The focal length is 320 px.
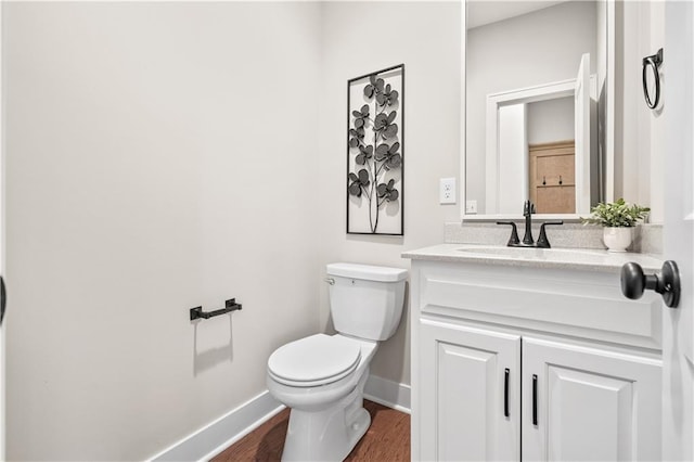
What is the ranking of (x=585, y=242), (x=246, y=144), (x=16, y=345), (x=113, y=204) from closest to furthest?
1. (x=16, y=345)
2. (x=113, y=204)
3. (x=585, y=242)
4. (x=246, y=144)

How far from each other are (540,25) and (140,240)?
1.81 meters

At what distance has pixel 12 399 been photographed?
88 cm

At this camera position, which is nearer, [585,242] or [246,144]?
[585,242]

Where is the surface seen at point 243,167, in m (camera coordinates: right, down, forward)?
(-0.48, -0.30, 1.51)

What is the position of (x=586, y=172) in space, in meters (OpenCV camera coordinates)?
(0.96, -0.23, 1.30)

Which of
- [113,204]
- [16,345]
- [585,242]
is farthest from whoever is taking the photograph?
[585,242]

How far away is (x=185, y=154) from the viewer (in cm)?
128

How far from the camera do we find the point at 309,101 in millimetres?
1912

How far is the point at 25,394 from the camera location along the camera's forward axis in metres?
0.90

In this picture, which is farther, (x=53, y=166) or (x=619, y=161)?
(x=619, y=161)

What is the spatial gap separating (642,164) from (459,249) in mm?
698

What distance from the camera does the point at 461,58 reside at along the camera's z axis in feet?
4.98

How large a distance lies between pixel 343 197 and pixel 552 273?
1.21 meters

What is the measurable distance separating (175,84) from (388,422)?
1.78 meters

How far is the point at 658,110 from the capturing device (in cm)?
102

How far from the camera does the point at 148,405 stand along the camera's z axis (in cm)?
117

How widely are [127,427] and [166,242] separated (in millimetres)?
647

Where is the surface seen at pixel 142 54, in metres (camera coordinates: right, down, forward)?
(-0.73, -0.63, 1.15)

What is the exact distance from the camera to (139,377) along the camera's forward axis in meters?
1.15

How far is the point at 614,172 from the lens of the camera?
1241 millimetres

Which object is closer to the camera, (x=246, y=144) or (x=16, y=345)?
(x=16, y=345)

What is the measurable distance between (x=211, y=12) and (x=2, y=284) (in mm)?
1363
